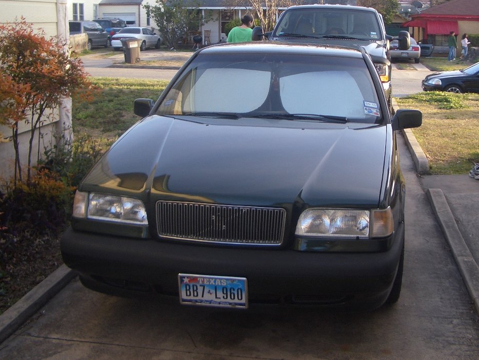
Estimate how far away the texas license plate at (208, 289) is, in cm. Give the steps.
Edge pixels: (178, 289), (247, 293)
Real size ≈ 30.7 cm
Size in pixels = √((247 - 178)² + (293 - 289)²) = 69 px
Focal length ≈ 620 px
Depth = focal length · real size / size in pixels = 620 · 30.7 / 69 = 275.9 cm
